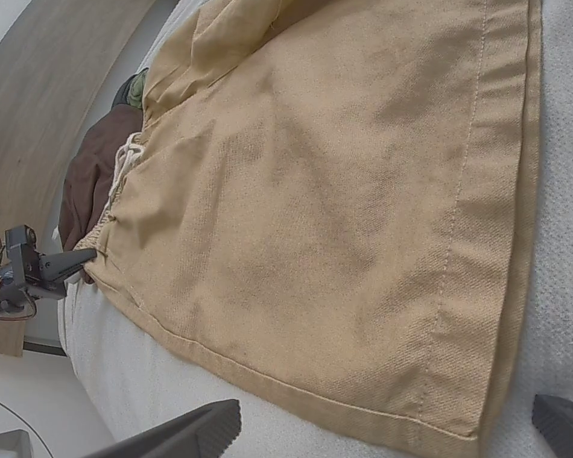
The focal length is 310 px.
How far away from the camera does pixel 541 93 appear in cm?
7.8

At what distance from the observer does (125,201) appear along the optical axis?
0.364 m

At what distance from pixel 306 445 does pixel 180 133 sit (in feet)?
0.937

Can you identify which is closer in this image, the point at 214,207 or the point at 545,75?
the point at 545,75

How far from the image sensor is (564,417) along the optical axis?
4.6 cm

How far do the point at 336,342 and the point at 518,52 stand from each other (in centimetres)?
13.1

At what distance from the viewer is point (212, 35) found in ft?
0.905

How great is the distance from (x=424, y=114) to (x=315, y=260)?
0.248 feet

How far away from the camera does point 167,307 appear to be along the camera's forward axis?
23.2cm

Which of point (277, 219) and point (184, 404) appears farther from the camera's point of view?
point (184, 404)

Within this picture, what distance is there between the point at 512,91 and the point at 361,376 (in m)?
0.116

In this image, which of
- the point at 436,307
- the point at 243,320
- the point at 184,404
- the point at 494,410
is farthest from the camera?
the point at 184,404

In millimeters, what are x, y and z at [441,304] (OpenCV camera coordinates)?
(47, 23, 87)

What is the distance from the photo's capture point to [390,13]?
143 mm

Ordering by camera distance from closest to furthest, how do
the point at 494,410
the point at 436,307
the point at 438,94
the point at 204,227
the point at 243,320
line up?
the point at 494,410 → the point at 436,307 → the point at 438,94 → the point at 243,320 → the point at 204,227

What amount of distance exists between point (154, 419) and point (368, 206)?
9.07 inches

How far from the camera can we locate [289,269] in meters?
0.145

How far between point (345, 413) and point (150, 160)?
0.321 m

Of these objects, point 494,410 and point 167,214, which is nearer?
point 494,410

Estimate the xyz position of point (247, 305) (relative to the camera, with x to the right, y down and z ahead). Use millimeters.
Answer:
(-21, 38, 161)

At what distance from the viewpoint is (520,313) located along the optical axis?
0.226 feet

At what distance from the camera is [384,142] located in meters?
0.123

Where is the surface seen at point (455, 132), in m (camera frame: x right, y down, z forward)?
(0.059, -0.036, 0.099)
